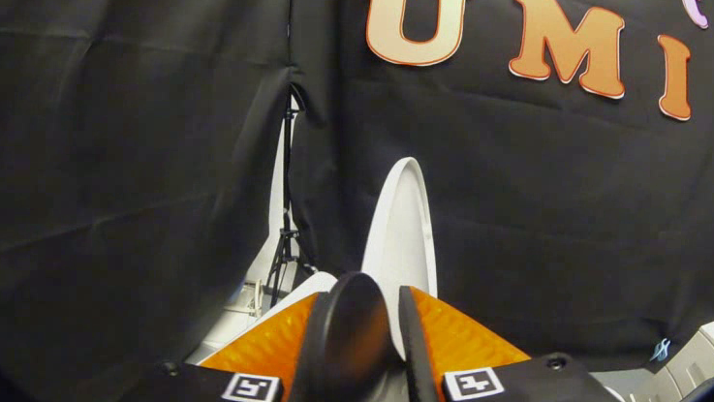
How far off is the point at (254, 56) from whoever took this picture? 30.3 in
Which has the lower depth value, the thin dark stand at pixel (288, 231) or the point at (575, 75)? the point at (575, 75)
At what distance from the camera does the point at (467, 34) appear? 28.7 in
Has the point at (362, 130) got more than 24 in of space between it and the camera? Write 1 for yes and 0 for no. 1
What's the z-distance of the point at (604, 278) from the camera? 30.2 in
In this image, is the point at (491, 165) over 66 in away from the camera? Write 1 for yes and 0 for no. 0
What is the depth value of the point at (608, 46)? 23.2 in
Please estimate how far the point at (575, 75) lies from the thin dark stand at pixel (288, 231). 43.3 in
